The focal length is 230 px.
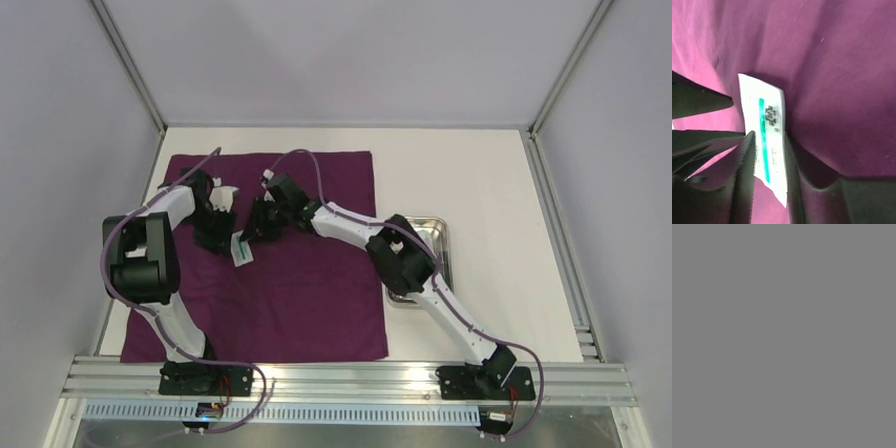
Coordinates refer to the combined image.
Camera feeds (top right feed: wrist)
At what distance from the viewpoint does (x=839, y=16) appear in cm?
9.8

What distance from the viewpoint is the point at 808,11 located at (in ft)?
0.361

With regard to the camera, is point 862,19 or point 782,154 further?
point 782,154

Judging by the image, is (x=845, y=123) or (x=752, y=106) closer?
(x=845, y=123)

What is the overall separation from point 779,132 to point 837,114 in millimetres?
48

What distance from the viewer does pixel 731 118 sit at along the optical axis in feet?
0.700

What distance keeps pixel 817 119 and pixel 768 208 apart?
0.118m

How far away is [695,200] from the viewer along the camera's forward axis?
0.037 meters

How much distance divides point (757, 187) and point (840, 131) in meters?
0.121

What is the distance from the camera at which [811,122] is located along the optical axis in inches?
5.11

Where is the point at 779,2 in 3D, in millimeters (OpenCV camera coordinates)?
(-2, -61, 123)

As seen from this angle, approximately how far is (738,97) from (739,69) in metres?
0.026

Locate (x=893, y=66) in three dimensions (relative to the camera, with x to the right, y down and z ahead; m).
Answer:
(0.041, -0.017, 0.087)

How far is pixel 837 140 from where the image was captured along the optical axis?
11.8cm

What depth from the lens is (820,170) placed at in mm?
82

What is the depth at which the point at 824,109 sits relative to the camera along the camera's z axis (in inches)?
4.71

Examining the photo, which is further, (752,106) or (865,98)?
(752,106)

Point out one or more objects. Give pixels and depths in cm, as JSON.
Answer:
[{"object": "packet", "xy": [769, 121], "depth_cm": 15.5}]
